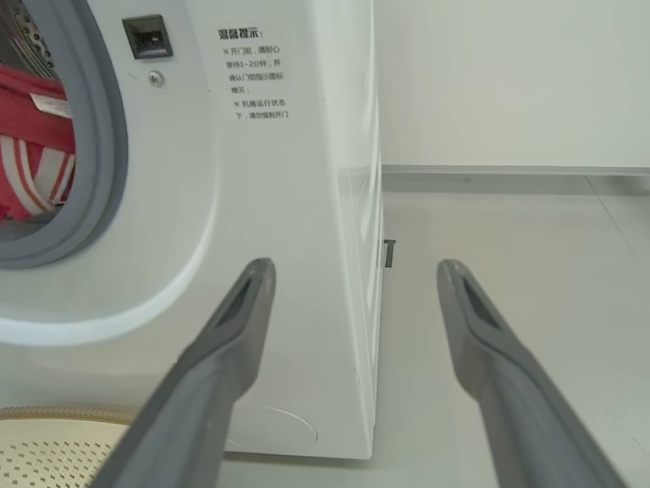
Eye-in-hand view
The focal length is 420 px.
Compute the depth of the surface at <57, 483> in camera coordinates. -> The surface at <57, 483> is at a depth of 462 mm.
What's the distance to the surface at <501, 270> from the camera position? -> The surface at <501, 270> lies at roughly 693 mm from the camera.
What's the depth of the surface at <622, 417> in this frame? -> The range from the camera to the surface at <622, 417> is 484 mm.
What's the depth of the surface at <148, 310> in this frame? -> In camera coordinates, the surface at <148, 310> has a depth of 334 mm.
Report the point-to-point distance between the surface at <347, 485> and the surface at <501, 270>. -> The actual distance between the surface at <347, 485> and the surface at <501, 270> is close to 419 mm.
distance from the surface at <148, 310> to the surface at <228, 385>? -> From the surface at <148, 310> to the surface at <228, 385> it is 287 mm.
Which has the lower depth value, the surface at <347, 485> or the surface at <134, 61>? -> Of the surface at <347, 485> and the surface at <134, 61>, the one in front from the camera's view is the surface at <134, 61>.
